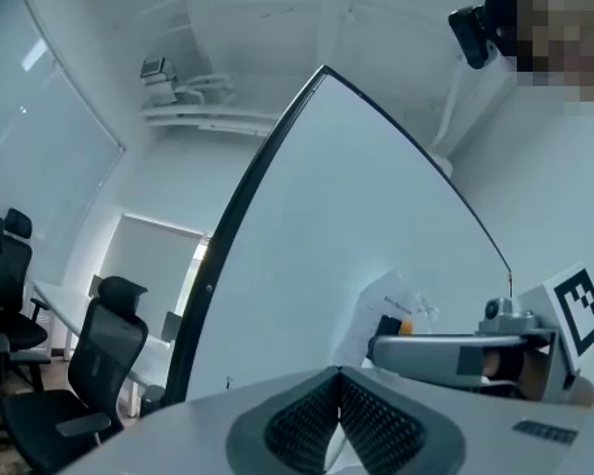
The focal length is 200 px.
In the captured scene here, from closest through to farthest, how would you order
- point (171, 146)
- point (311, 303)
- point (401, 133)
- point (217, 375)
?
point (217, 375) < point (311, 303) < point (401, 133) < point (171, 146)

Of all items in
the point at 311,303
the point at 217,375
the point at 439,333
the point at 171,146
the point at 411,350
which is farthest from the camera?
the point at 171,146

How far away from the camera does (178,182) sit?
2.046 m

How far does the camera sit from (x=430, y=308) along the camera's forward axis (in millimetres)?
281

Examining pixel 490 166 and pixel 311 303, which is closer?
pixel 311 303

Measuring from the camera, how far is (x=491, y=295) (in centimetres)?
44.6

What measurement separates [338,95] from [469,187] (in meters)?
2.038

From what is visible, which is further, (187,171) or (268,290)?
(187,171)

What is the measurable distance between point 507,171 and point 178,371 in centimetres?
212.5

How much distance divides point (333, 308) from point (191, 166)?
7.878ft

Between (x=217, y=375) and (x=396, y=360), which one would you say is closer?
(x=396, y=360)

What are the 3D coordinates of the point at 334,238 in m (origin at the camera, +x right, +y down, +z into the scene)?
(0.048, 0.000, 0.249)

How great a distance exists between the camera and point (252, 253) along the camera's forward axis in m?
0.206

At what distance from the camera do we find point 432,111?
1.692m

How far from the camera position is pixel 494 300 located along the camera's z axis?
0.118 metres

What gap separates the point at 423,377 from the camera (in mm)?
85

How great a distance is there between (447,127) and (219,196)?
7.146ft

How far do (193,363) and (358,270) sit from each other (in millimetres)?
217

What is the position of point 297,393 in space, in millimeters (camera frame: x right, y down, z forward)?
(-3, 66, 69)

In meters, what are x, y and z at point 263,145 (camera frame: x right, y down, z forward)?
(-0.044, -0.115, 0.244)

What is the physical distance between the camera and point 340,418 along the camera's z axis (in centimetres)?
8.0

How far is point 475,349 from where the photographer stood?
73 millimetres

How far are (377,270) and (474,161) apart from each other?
7.524 feet
